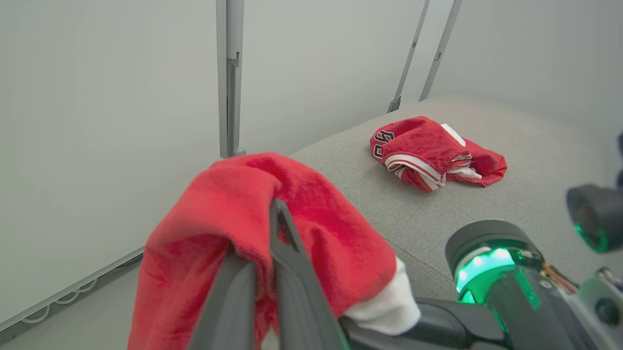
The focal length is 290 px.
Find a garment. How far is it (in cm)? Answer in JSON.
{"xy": [417, 146], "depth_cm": 44.5}
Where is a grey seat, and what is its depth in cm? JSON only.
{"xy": [553, 161], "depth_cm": 61.7}
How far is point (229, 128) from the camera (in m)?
0.763
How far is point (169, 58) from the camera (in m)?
0.557
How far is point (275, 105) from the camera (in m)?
0.853
